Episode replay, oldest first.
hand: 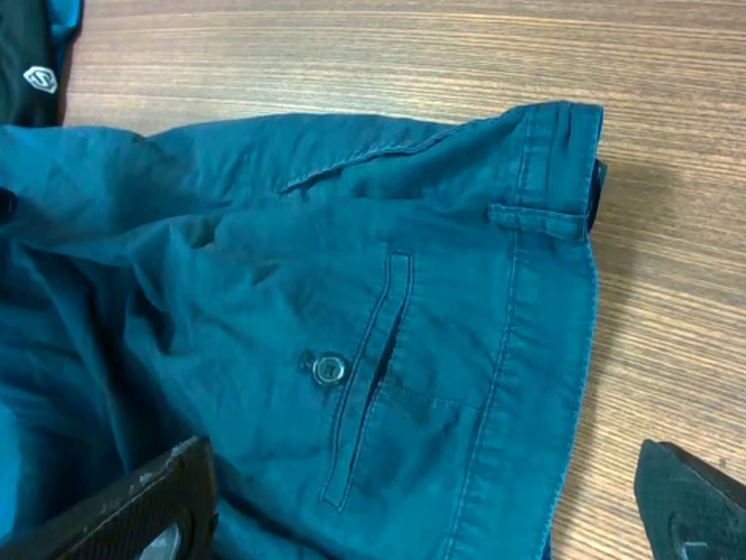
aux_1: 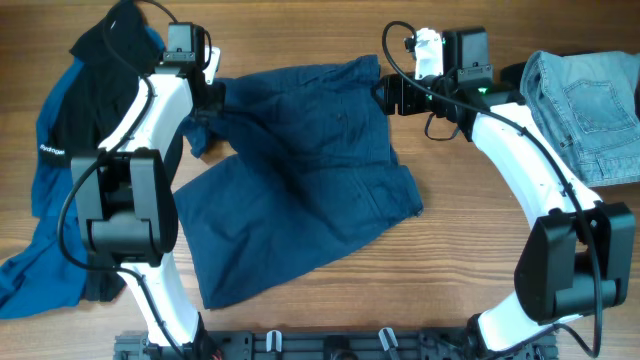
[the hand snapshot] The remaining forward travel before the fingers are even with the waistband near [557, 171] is 145 mm.
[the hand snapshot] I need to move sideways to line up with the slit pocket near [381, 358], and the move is 28 mm left.
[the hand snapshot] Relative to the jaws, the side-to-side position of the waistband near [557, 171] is 50 mm right.
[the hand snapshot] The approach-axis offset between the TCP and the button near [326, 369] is 136 mm.
